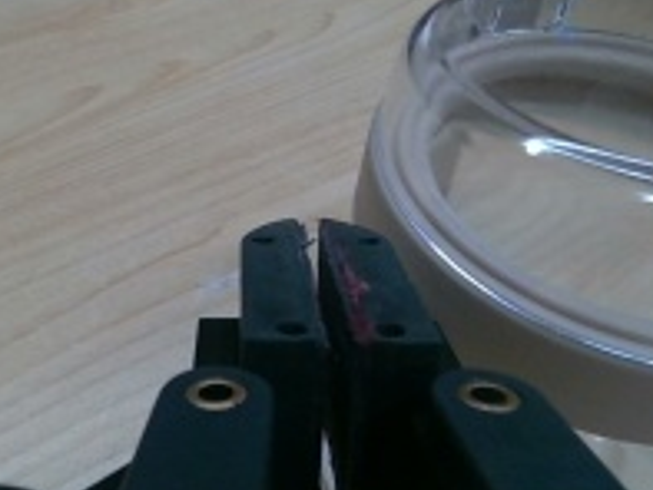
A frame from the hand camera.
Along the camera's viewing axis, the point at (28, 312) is twenty centimetres out.
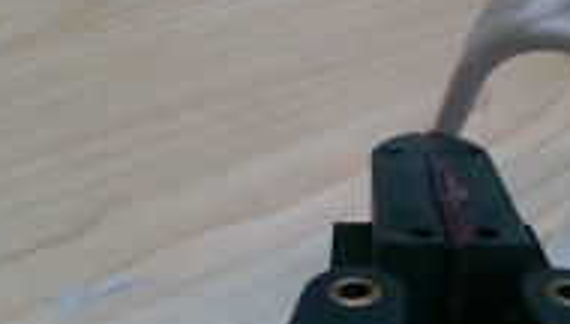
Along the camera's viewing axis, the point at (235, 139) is nineteen centimetres out.
